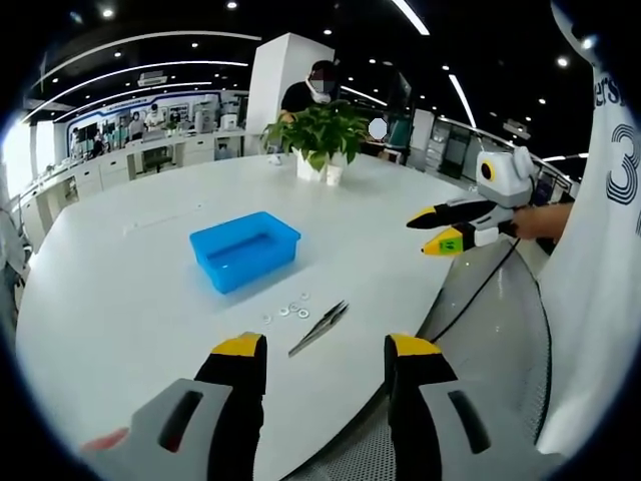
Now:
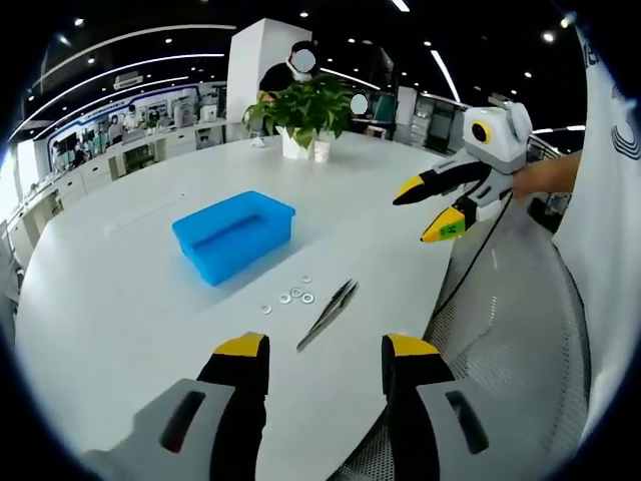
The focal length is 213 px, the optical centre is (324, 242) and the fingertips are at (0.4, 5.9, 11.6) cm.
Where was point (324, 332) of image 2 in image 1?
[314, 343]
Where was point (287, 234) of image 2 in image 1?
[292, 255]
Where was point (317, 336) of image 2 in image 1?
[308, 346]
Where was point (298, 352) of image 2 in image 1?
[290, 357]
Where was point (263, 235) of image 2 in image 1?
[271, 254]
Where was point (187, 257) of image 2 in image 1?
[201, 266]
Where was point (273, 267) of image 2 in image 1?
[277, 282]
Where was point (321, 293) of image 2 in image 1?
[315, 310]
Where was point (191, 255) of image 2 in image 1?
[206, 265]
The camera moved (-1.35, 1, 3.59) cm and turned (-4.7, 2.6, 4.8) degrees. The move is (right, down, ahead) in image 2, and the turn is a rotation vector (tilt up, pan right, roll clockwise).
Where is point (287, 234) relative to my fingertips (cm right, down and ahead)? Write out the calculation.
In image 1: (292, 255)
Lens distortion: small
Without the rotation = (292, 255) rotated by (4.7, -2.6, -4.8) degrees = (283, 241)
Shift in y = 241 - 234 = 7 px, too small to triangulate
Depth ~ 33.3 cm
Right of the camera = (x - centre x) * depth / focal length = (287 - 324) * 33.3 / 213 = -5.8 cm
Down from the camera = (y - centre y) * depth / focal length = (234 - 242) * 33.3 / 213 = -1.3 cm
From the fingertips = (right, down, depth) - fingertips = (-5.8, -1.3, 33.3) - (0.4, 5.9, 11.6) = (-6.2, -7.2, 21.7) cm
Between the fingers? no
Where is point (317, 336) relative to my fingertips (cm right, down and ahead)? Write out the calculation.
In image 1: (308, 346)
Lens distortion: too large to triangulate
Depth ~ 21.0 cm
Right of the camera ~ -0.7 cm
Down from the camera ~ 9.9 cm
From the fingertips = (right, down, depth) - fingertips = (-0.7, 9.9, 21.0) - (0.4, 5.9, 11.6) = (-1.1, 4.0, 9.4) cm
Between the fingers? no
